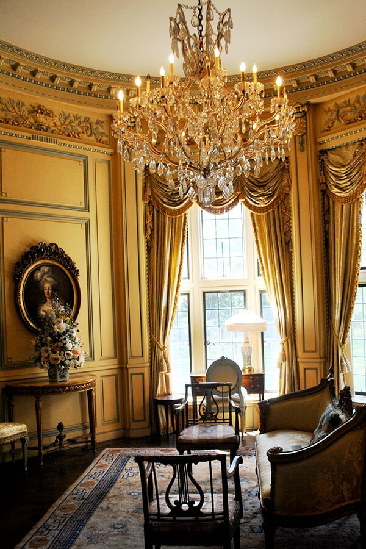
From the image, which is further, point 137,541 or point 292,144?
point 292,144

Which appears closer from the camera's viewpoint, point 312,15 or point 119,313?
point 312,15

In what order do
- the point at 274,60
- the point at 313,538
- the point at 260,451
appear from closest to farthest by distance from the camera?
the point at 313,538 → the point at 260,451 → the point at 274,60

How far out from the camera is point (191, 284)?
727cm

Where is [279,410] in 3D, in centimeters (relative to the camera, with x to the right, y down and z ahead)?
(86, 122, 486)

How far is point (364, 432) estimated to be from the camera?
336 centimetres

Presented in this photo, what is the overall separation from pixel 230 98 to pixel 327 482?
2.74 meters

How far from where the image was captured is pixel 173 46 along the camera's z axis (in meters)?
3.88

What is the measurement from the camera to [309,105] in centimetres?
655

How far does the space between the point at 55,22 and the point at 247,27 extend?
1.84 meters

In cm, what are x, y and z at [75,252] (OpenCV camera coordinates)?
(-128, -27, 649)

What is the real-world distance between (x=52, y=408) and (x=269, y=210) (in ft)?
11.3

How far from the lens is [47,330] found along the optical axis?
232 inches

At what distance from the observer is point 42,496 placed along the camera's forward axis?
4641 mm

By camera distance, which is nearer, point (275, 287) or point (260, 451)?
point (260, 451)

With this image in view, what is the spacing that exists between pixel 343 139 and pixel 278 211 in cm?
111

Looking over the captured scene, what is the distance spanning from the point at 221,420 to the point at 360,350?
6.39 ft

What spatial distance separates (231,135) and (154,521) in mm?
2614

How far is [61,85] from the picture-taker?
626cm

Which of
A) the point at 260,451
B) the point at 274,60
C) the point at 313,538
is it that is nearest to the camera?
the point at 313,538

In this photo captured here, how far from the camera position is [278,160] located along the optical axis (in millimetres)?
6734

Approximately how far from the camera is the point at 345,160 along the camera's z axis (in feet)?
20.7

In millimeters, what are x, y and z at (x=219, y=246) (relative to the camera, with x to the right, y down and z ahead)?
(496, -381, 7309)
